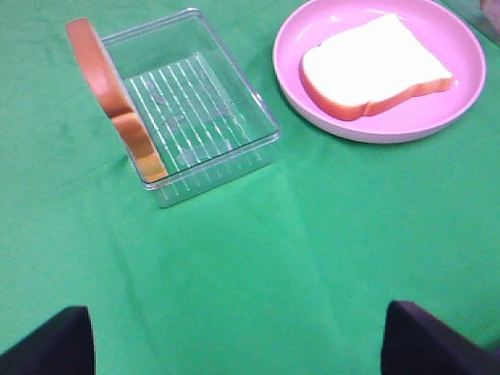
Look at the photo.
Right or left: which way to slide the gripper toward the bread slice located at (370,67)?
Right.

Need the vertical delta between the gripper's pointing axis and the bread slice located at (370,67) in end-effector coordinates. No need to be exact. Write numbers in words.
Up by four centimetres.

